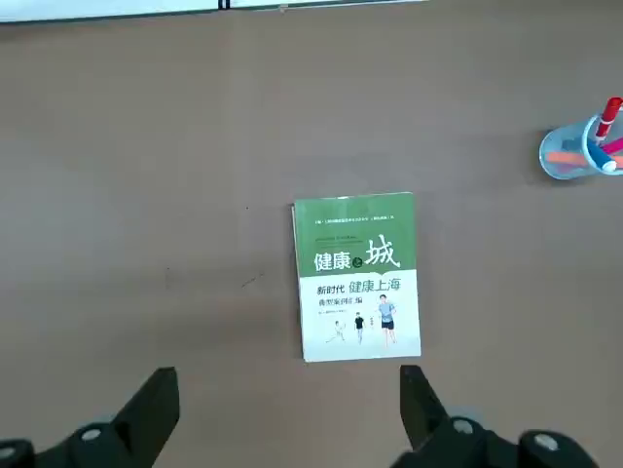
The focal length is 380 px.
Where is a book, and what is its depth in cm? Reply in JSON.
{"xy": [353, 241], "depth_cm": 55.1}
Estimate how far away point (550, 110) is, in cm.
59.2
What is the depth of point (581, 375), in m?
0.61
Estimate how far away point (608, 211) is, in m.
0.60
